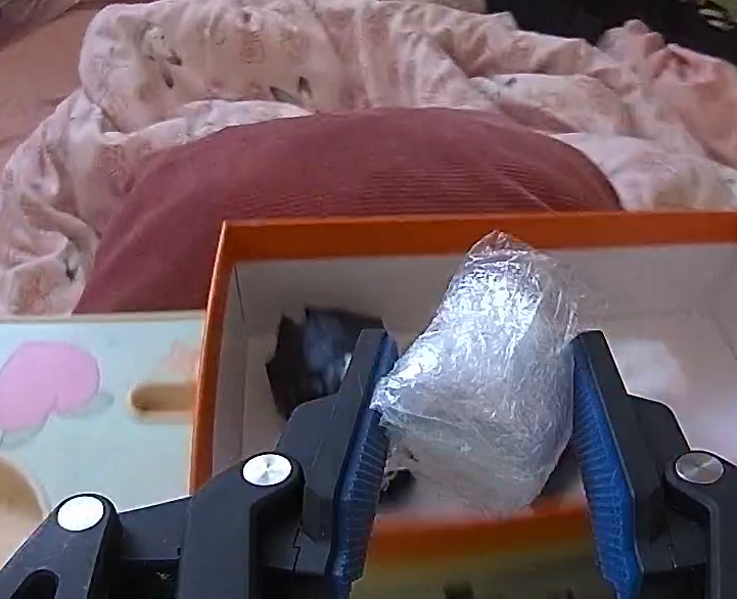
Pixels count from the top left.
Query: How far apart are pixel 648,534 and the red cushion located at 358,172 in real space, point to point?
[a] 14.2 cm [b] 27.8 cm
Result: [b] 27.8 cm
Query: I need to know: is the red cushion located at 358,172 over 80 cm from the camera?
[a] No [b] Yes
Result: [a] No
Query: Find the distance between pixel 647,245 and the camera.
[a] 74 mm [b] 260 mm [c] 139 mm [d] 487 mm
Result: [b] 260 mm
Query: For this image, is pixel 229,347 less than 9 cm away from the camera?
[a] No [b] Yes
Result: [a] No
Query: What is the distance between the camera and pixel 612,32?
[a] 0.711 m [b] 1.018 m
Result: [a] 0.711 m
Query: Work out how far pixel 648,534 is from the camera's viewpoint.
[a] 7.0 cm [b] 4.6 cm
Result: [a] 7.0 cm
